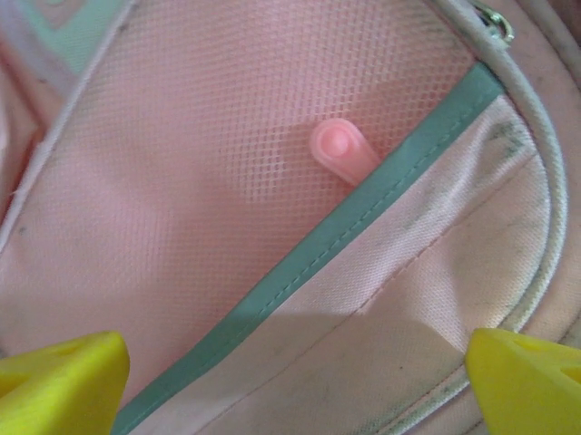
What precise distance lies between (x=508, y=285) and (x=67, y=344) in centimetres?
11.3

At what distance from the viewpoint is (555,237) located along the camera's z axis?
0.092 meters

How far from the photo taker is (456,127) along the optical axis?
89mm

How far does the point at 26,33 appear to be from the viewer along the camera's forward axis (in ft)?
0.440

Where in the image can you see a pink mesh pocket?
[227, 136]

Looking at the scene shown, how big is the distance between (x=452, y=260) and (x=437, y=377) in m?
0.036

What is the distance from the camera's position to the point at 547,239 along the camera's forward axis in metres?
0.092

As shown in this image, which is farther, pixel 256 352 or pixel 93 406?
pixel 256 352

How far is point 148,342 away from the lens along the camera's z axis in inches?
5.07

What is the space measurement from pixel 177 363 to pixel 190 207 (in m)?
0.053

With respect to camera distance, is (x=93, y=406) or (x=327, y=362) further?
(x=327, y=362)

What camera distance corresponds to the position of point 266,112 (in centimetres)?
10.5

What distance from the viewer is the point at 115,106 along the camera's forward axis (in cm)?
11.9

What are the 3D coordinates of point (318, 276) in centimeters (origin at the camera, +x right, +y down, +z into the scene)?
(0.8, 1.7, 10.3)

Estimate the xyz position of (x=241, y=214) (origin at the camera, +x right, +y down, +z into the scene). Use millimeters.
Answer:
(-15, -1, 112)

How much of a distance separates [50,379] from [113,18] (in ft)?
0.348

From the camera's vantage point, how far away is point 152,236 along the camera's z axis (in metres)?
0.123
